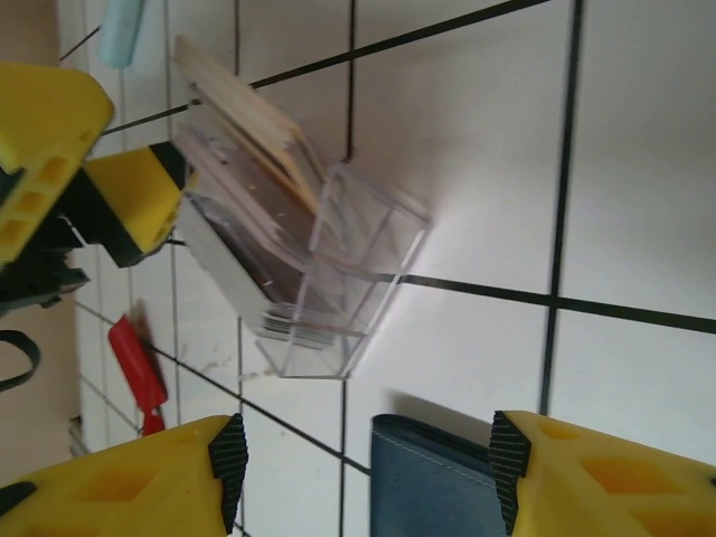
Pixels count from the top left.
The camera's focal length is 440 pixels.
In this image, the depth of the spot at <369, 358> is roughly 8.4 inches.
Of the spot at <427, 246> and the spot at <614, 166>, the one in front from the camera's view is the spot at <614, 166>.
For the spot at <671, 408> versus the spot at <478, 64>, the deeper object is the spot at <478, 64>.
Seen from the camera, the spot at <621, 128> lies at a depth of 5.2 inches.
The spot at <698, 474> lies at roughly 2.5 inches from the camera.
